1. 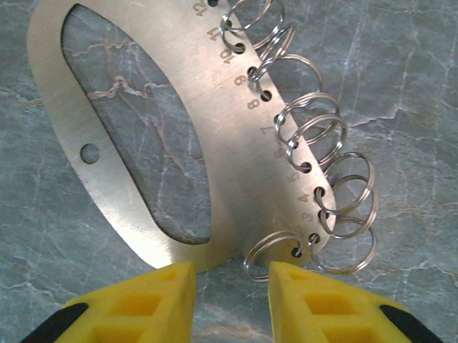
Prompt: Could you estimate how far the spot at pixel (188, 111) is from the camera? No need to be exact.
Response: Approximately 106 millimeters

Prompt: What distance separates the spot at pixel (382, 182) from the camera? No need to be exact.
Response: Approximately 104 millimeters

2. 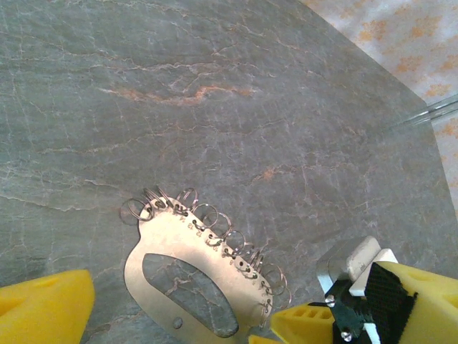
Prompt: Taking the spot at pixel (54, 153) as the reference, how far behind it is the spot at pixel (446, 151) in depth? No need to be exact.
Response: Approximately 506 millimeters

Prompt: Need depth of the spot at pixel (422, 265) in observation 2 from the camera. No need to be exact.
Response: Approximately 459 millimeters

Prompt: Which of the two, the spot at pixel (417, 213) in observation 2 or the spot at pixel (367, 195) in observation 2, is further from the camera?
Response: The spot at pixel (417, 213) in observation 2

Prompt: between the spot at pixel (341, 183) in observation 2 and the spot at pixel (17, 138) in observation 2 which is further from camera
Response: The spot at pixel (341, 183) in observation 2

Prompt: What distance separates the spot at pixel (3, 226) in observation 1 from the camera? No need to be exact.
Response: Approximately 113 millimeters

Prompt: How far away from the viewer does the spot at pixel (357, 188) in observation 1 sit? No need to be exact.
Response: Approximately 105 millimeters

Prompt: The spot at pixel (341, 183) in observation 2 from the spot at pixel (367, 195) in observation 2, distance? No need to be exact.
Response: Approximately 63 millimeters

